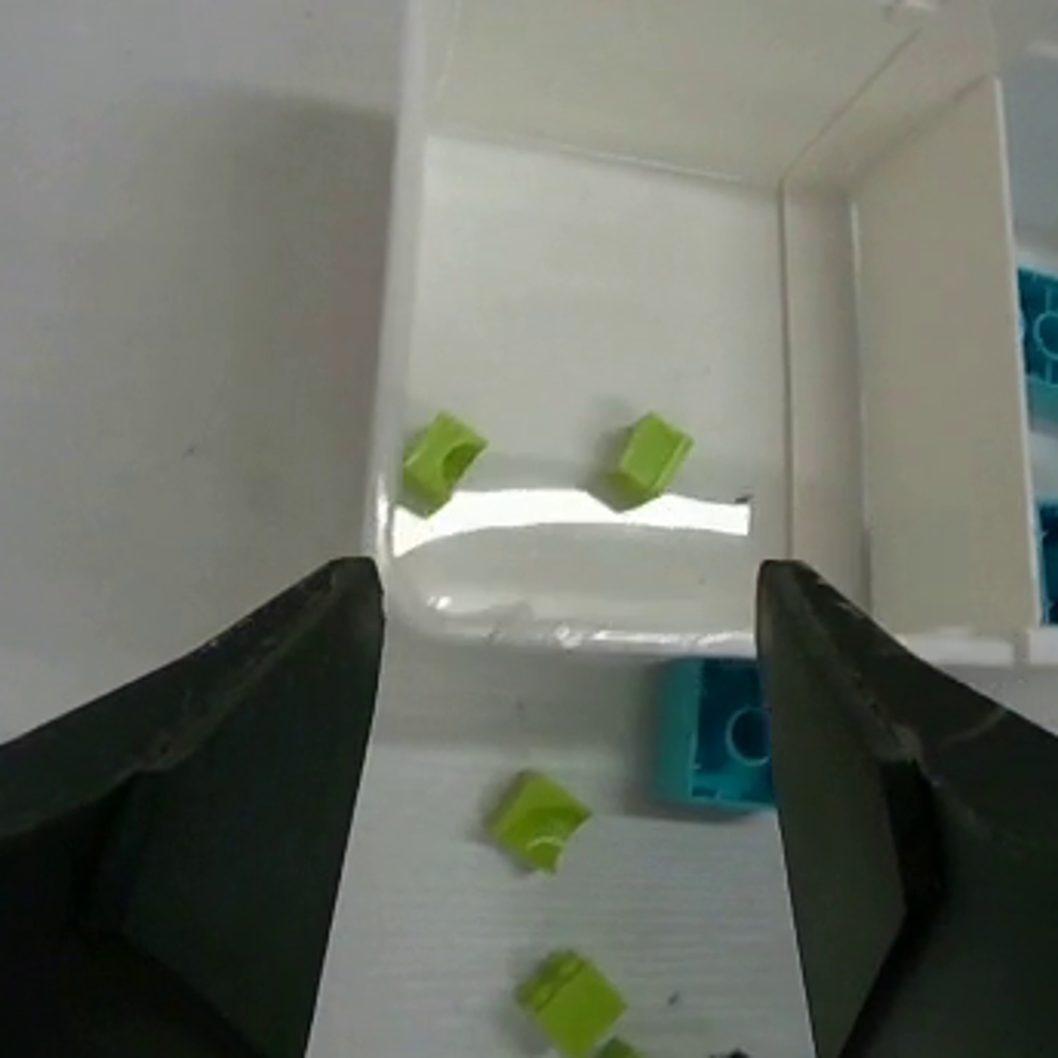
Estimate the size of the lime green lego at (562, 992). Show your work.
Real span ≈ 2.0 cm
Opposite edges: (538, 968), (605, 1036)
Span in pixels = √((605 - 538)² + (1036 - 968)²) = 95 px
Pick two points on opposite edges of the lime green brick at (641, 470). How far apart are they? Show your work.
Real span ≈ 2.1 cm
Opposite edges: (625, 499), (669, 422)
Span in pixels = √((669 - 625)² + (499 - 422)²) = 89 px
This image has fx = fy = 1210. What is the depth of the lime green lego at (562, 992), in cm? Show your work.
Depth = focal length · real span / span in pixels = 1210 · 2.0 / 95 = 25.5 cm
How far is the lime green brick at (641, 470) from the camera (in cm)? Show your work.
Depth = focal length · real span / span in pixels = 1210 · 2.1 / 89 = 28.6 cm
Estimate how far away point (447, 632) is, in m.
0.182
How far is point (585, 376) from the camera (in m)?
0.294
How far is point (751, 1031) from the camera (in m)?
0.275
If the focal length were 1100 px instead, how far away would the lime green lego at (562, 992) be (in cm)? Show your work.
Depth = focal length · real span / span in pixels = 1100 · 2.0 / 95 = 23.2 cm
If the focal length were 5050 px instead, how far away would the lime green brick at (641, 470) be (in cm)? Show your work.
Depth = focal length · real span / span in pixels = 5050 · 2.1 / 89 = 119.2 cm
